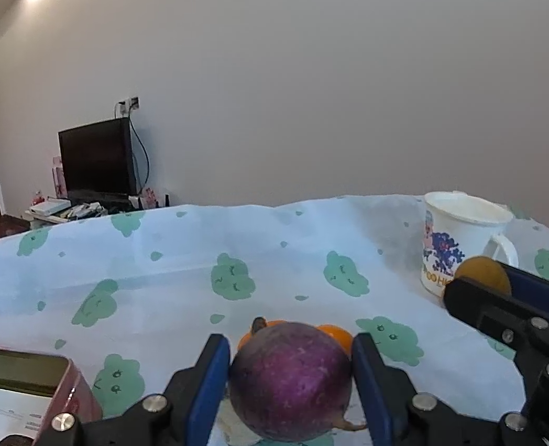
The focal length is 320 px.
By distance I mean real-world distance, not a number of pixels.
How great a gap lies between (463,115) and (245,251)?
1.08 metres

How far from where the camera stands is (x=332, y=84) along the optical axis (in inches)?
46.79

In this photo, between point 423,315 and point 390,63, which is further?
point 390,63

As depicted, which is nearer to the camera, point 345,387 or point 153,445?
point 153,445

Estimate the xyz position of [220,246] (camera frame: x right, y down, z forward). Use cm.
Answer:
(-5.9, 2.5, 34.9)

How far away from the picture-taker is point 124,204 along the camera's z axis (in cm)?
158.6

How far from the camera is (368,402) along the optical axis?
0.269 feet

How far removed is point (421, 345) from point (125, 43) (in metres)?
2.02

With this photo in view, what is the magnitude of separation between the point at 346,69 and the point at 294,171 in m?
0.49

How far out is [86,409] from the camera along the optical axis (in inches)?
5.78

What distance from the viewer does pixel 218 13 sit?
127.2cm

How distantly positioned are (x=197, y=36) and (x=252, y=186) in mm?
812

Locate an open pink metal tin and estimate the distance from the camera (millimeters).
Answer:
(77,397), 141 millimeters

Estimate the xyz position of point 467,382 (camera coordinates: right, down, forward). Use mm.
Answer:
(143, 114, 184)

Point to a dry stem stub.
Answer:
(258, 325)

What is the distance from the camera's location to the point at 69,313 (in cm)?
27.1

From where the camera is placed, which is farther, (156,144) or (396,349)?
(156,144)

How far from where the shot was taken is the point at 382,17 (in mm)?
1017

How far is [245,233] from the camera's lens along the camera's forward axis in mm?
359
